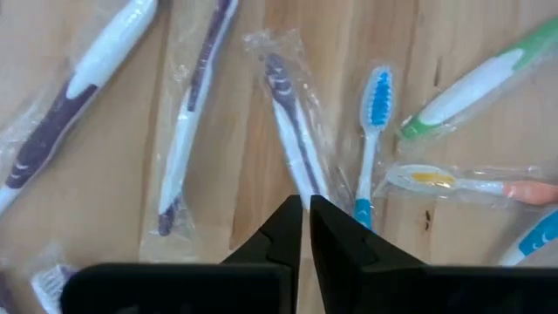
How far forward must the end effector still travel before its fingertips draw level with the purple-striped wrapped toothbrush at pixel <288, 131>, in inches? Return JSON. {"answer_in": 1.6}
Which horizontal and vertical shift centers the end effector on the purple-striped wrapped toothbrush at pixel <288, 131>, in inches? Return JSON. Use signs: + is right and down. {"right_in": -0.2, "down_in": -0.7}
